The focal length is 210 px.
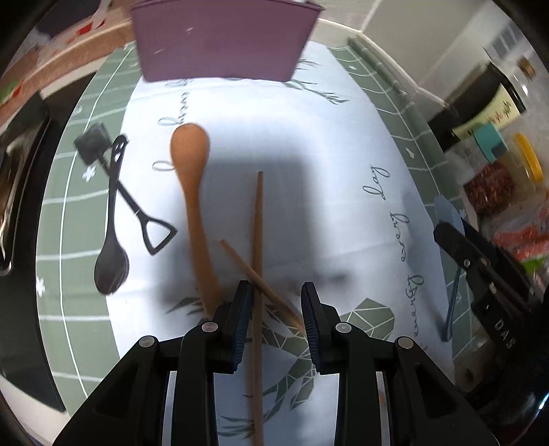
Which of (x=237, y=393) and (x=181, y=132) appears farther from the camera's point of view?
(x=181, y=132)

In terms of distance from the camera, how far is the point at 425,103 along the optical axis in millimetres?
220

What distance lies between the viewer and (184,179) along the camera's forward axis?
13.9 centimetres

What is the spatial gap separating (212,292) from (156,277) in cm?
3.8

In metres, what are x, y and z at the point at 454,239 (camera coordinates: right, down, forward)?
(0.129, 0.005, 0.112)

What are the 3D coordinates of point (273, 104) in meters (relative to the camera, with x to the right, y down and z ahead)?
(-0.002, -0.127, 0.182)

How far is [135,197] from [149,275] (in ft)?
0.191

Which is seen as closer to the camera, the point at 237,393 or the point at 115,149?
the point at 237,393

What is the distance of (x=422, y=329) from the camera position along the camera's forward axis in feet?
0.481

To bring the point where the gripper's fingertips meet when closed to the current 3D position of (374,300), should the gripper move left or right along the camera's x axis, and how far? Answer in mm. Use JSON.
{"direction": "right", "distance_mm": 77}

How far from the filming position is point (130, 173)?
0.132 metres

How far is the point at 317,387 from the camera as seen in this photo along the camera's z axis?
0.116m

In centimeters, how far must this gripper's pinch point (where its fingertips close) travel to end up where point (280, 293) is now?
0.6

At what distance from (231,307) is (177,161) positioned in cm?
11.5

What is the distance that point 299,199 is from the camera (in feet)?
0.509

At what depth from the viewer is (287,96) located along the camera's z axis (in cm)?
19.0

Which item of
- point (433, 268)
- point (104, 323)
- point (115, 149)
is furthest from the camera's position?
point (433, 268)

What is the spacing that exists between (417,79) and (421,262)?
0.267 metres

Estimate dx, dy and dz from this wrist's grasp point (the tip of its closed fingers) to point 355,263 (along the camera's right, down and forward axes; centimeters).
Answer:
(6.0, -1.1, 1.9)

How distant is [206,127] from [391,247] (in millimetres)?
189

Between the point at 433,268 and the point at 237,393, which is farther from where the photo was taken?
the point at 433,268

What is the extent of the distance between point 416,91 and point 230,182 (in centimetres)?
29.2

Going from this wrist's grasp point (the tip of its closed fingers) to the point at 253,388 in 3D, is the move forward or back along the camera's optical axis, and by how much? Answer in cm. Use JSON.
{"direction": "back", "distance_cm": 2.2}

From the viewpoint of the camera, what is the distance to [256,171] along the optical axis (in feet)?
0.507

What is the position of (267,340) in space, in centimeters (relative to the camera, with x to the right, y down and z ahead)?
(-0.5, 6.9, 12.1)

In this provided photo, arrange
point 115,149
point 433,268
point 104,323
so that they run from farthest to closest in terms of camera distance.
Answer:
point 433,268 > point 115,149 > point 104,323

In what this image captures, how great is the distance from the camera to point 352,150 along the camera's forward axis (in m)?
0.187
